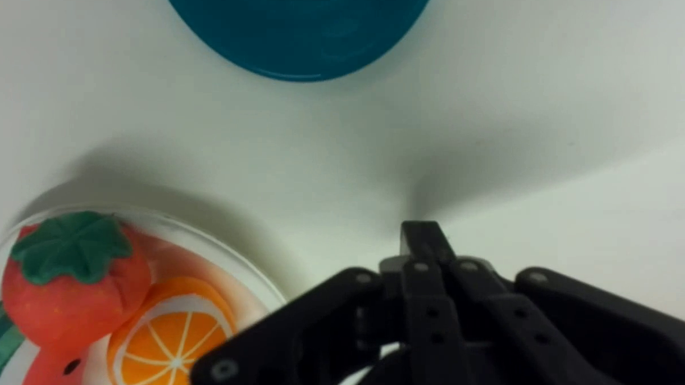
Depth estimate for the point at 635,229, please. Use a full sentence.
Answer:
The point at 635,229 appears at a camera distance of 18.3 centimetres.
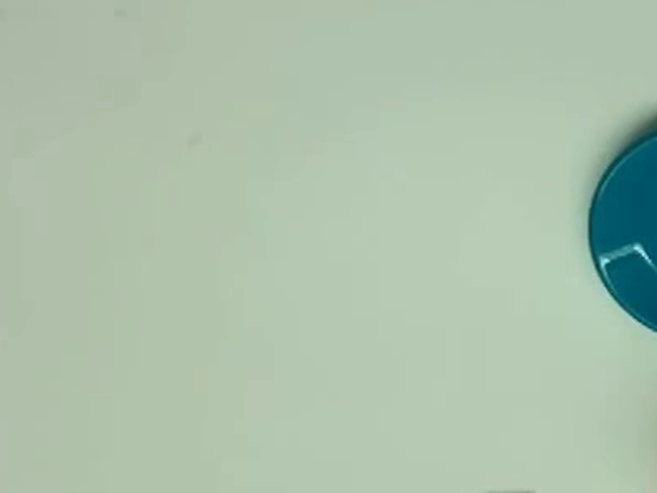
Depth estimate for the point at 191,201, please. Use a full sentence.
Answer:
The point at 191,201 appears at a camera distance of 58.2 centimetres.
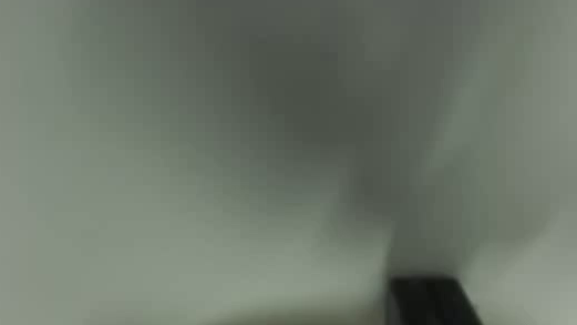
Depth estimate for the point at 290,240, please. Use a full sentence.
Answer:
The point at 290,240 appears at a camera distance of 17.5 centimetres.
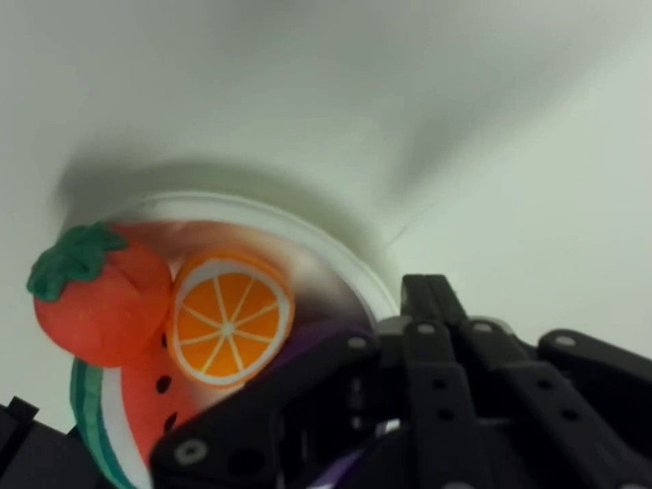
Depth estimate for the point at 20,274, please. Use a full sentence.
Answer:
The point at 20,274 appears at a camera distance of 25.6 centimetres.
